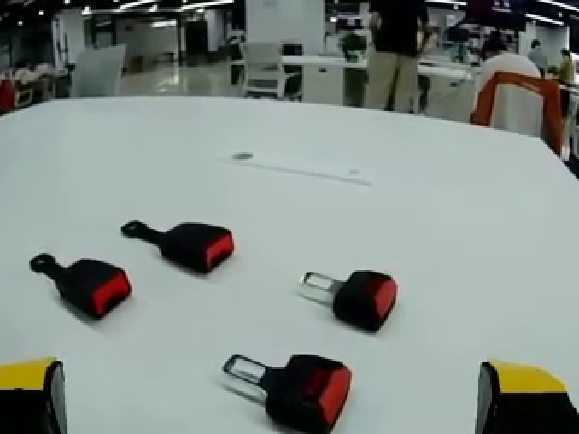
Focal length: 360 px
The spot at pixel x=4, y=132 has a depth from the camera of 1.051 m.
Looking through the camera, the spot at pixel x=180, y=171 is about 0.629 m away.
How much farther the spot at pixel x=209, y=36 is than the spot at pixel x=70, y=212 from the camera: 5.327 m.
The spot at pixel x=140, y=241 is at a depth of 0.416 m.
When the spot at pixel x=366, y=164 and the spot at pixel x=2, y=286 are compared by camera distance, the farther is the spot at pixel x=366, y=164.
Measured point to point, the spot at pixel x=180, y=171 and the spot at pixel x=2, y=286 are 0.379 m apart.
